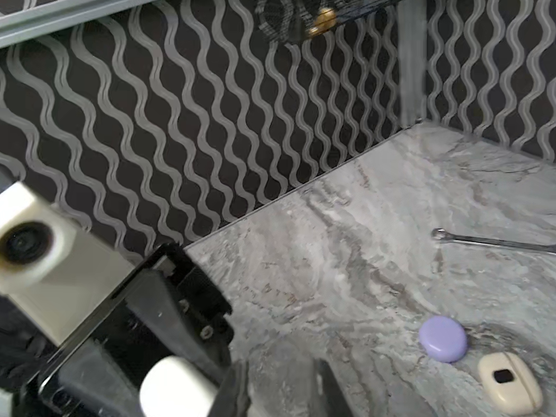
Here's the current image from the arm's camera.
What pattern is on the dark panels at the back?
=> Wavy grey lines
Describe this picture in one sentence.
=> A gripper is held over a grey marbled surface with a metal wrench, a round purple object and a small cream case on it, in front of dark panels with wavy lines.
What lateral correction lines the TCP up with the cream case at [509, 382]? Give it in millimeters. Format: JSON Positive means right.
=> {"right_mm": 225}
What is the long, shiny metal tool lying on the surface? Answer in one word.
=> Wrench
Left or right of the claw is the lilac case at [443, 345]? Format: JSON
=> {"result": "right"}
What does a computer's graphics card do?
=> It produces the images that are shown on the screen.
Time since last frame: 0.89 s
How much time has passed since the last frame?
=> 0.89 s
